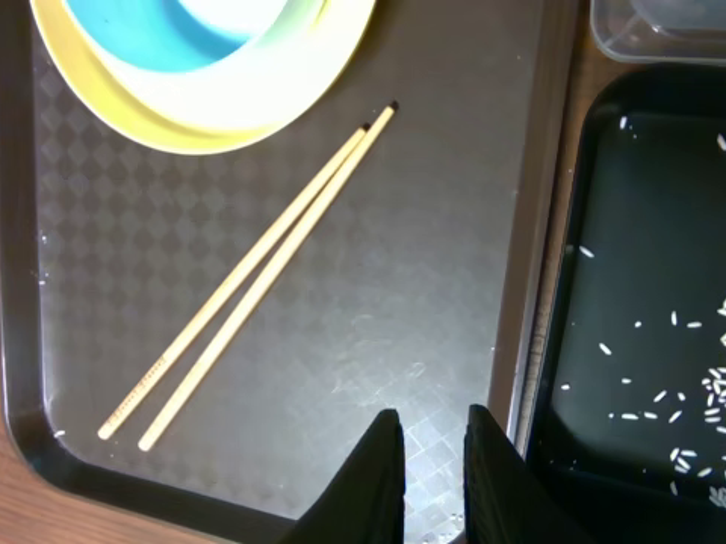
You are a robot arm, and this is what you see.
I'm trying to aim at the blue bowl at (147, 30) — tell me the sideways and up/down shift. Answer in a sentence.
I'd say 12.9 cm left and 7.8 cm up.
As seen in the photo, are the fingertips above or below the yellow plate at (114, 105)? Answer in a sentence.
The fingertips appear below the yellow plate at (114, 105) in the photo.
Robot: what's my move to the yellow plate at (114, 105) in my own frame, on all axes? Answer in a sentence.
You'd move 16.0 cm left, 4.5 cm up and 18.9 cm forward.
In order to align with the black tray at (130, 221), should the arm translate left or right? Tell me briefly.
Easy: left.
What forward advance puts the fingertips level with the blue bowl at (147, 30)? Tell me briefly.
17.7 cm forward.
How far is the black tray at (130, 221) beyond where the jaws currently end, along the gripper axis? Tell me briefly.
18.4 cm along the approach axis.
